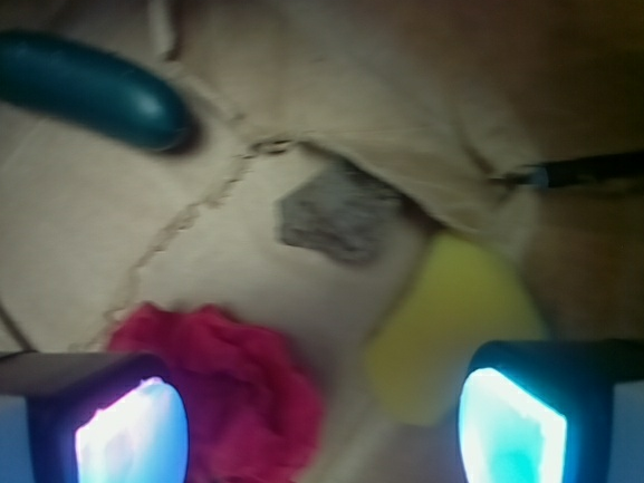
The camera is separated from the point at (176, 223) by 5.0 inches.
Along the camera's viewing axis, the point at (130, 17) is 5.1 inches out.
The camera sees the point at (258, 89) at a depth of 5.3 inches.
The estimated distance from the point at (442, 250) to the point at (176, 223) is 3.6 inches.
The distance from the camera to the point at (272, 264) is 5.2 inches.
